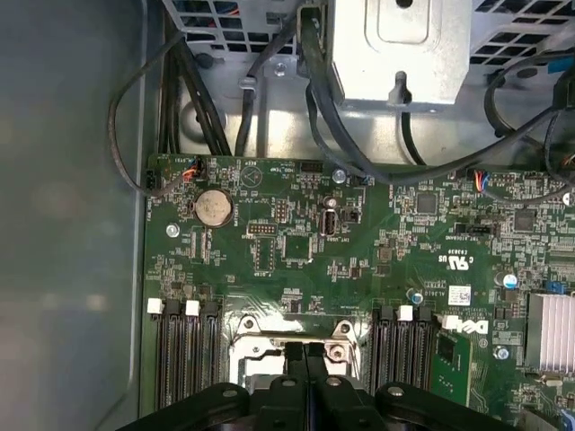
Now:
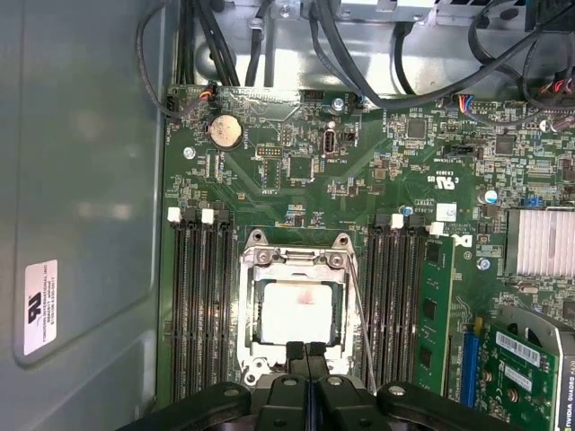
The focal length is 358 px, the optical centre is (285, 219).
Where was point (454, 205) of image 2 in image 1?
[468, 287]
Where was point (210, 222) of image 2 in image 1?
[195, 314]
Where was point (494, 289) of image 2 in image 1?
[513, 380]
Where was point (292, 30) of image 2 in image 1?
[288, 90]
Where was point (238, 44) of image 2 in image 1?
[228, 104]
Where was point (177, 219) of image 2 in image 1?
[158, 311]
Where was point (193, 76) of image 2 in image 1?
[178, 141]
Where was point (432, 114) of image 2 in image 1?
[444, 187]
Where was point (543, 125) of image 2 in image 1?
[566, 198]
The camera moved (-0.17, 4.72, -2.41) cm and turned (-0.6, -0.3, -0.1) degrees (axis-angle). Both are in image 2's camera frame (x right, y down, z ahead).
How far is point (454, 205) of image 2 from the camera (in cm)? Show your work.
In image 1: (468, 287)
Lens distortion: small
With the camera's turn undone = (468, 287) rotated by (0.6, 0.3, 0.1) degrees = (470, 284)
Parallax in y = 284 − 205 = 79 px
Pixels from centre = 284 − 219 = 65 px
Depth = (focal length × move down − pixels from centre × move ahead) ÷ parallax = (358 × 4.72 − 65 × (-2.41)) ÷ 79 = (1689.76 − (-156.65)) ÷ 79 = 1846.41 ÷ 79 = 23.4 cm
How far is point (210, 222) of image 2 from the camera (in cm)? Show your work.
In image 1: (195, 314)
Lens distortion: small
With the camera's turn undone = (195, 314) rotated by (0.6, 0.3, 0.1) degrees = (197, 310)
Parallax in y = 310 − 222 = 88 px
Pixels from centre = 310 − 219 = 91 px
Depth = (focal length × move down − pixels from centre × move ahead) ÷ parallax = (358 × 4.72 − 91 × (-2.41)) ÷ 88 = (1689.76 − (-219.31)) ÷ 88 = 1909.07 ÷ 88 = 21.7 cm
